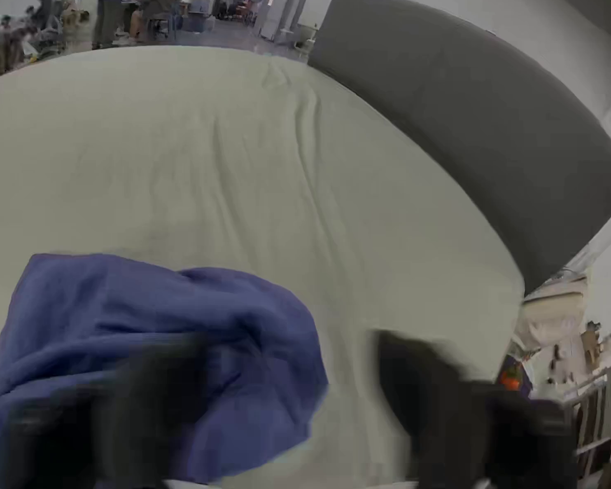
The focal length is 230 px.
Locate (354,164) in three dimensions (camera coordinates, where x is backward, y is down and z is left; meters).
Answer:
(-0.430, -0.153, -0.097)

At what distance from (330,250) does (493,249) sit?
1.633 ft

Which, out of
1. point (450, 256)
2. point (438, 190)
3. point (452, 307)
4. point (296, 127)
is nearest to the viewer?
point (452, 307)

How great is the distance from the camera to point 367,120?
657mm

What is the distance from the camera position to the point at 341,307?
0.777 feet

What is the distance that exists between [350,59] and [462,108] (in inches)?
22.23

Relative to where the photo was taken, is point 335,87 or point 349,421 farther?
point 335,87

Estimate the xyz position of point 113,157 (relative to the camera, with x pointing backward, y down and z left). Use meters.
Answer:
(-0.227, -0.112, 0.257)

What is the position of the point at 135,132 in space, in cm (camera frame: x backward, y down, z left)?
(-26.9, -16.9, 26.1)

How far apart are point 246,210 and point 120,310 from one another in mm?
186

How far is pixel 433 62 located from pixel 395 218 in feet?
2.15

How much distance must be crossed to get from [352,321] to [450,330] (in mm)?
165

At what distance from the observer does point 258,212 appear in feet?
0.88

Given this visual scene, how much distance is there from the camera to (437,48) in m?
0.52

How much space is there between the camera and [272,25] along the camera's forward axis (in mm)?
4212

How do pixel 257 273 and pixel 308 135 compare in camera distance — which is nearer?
pixel 257 273

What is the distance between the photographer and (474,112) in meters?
0.52

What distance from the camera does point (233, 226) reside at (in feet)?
0.80

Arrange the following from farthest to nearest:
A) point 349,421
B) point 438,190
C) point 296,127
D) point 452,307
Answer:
point 438,190 > point 296,127 > point 452,307 > point 349,421

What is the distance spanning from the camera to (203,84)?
1.453ft

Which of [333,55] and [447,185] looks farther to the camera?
[333,55]

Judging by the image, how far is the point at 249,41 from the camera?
3776 mm

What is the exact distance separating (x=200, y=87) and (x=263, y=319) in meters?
0.56
